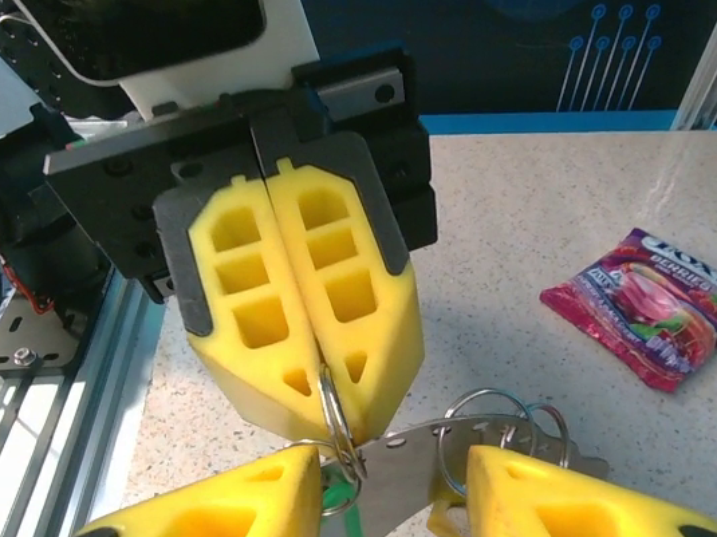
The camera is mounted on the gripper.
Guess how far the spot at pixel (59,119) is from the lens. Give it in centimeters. I'd estimate 37.3 cm.
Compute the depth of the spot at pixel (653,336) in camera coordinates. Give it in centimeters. About 39.6 cm from the camera.
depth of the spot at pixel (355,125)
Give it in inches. The camera is 6.0 in from the spot at pixel (355,125).
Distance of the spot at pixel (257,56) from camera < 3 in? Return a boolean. false
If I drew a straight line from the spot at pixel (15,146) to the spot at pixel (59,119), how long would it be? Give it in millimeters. Estimated: 36 mm.
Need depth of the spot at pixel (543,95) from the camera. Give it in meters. Looks like 0.725 m.
